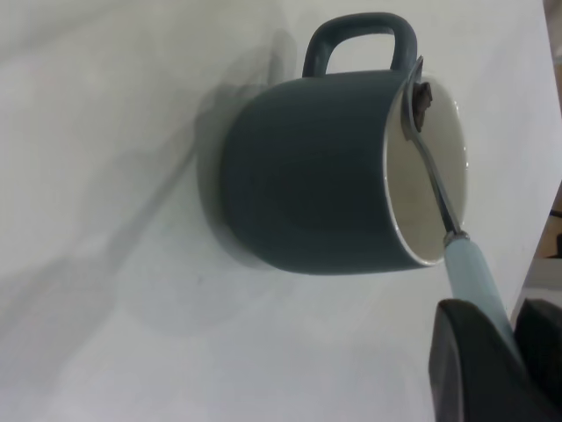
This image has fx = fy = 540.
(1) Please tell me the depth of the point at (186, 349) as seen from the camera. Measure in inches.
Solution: 9.3 inches.
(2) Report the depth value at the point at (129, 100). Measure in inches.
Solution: 8.5 inches.
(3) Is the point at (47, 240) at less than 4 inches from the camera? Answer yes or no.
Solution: No.
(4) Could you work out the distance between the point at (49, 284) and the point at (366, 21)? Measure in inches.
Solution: 7.2 inches.
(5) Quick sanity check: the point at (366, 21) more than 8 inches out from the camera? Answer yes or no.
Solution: Yes.
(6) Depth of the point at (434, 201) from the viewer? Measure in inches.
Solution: 9.2 inches.
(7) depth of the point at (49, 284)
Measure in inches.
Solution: 7.5 inches.
